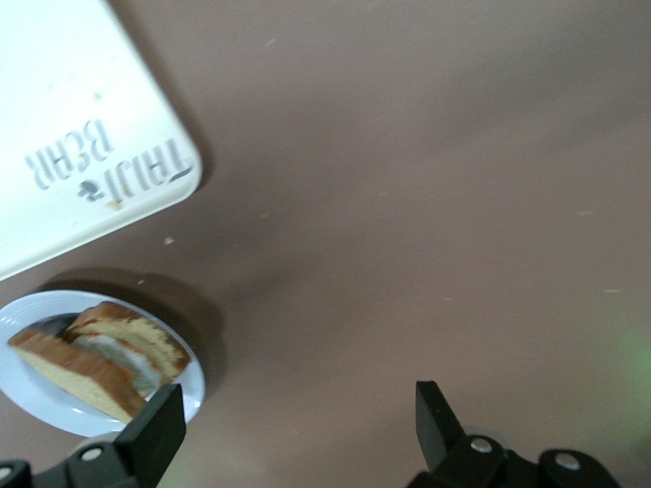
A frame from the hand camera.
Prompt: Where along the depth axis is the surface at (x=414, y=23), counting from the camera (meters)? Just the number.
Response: 0.277

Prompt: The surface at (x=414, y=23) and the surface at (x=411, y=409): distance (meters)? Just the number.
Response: 0.411

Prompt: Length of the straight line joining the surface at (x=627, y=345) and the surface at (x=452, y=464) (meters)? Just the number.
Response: 0.445

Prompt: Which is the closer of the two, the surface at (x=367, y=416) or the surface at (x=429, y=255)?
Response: surface at (x=429, y=255)

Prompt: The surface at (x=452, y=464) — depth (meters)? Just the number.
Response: 0.098

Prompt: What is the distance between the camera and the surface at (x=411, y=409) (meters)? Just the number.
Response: 0.477

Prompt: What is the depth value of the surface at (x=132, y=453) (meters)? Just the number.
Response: 0.112

